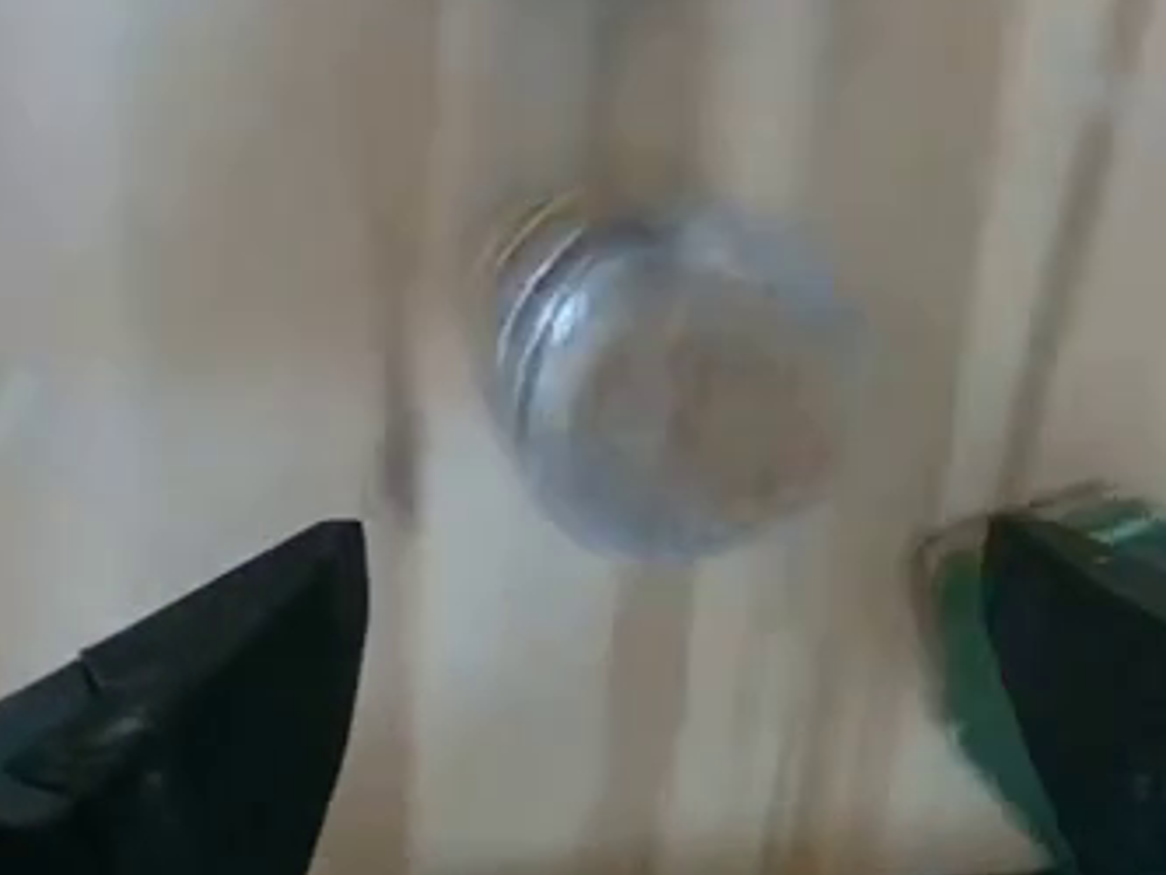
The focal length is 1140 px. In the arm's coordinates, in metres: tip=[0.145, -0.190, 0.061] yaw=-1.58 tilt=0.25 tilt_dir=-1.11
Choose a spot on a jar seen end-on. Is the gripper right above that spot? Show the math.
Jar seen end-on: pixel (681, 376)
Where the gripper would land: (525, 390)
Error right in the picture ≈ 0.025 m
Error up in the picture ≈ 0.001 m
Picture right, in the arm's axes = (cos(yaw), sin(yaw)) = (cos(-1.58), sin(-1.58)) = (-0.009, -1.000)
Picture up, in the arm's axes = (-sin(yaw), cos(yaw)) = (1.000, -0.009)
Move = error right × picture right + error up × picture up = 0.025 × (-0.009, -1.000) + 0.001 × (1.000, -0.009) = (0.001, -0.025) m
Target = tip + move = (0.145, -0.190) + (0.001, -0.025) = (0.146, -0.215) m
Distance to move = √(0.001² + (-0.025)²) = 0.025 m
Lined up (within 0.02 m)? 0.025 ≥ 0.02, so no
